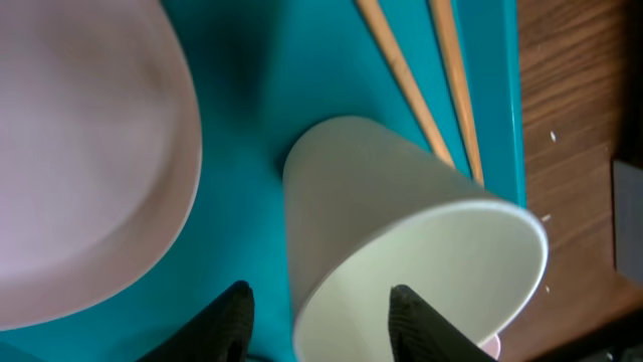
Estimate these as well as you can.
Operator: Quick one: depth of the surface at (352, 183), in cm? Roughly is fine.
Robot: ~9 centimeters
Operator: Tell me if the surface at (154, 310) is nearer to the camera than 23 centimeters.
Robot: yes
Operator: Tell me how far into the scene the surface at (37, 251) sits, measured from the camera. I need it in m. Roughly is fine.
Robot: ~0.14 meters
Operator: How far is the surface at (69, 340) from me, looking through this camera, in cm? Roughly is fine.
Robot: ~18 centimeters
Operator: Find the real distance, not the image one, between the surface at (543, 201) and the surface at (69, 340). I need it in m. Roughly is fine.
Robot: ~0.30 meters
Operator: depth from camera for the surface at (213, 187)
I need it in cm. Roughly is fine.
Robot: ~15 centimeters
